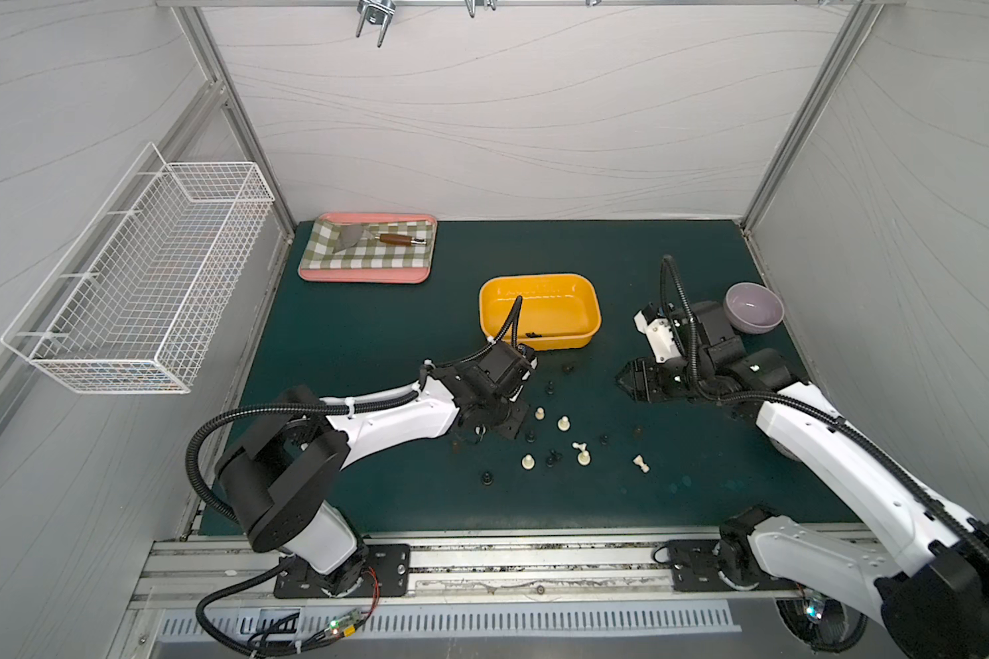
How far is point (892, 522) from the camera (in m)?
0.432
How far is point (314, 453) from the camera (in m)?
0.443
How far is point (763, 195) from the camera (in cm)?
118.0
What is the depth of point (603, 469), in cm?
85.8
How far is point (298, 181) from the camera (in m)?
1.152
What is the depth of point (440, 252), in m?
1.172
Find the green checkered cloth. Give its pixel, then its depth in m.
(368, 251), 1.173 m
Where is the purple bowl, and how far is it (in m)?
(749, 307), 1.049 m
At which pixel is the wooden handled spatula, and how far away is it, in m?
(349, 234), 1.207 m
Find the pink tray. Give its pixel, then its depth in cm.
(341, 275), 112.9 cm
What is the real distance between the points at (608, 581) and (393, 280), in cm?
73.1
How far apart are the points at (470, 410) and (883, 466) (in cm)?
43.7
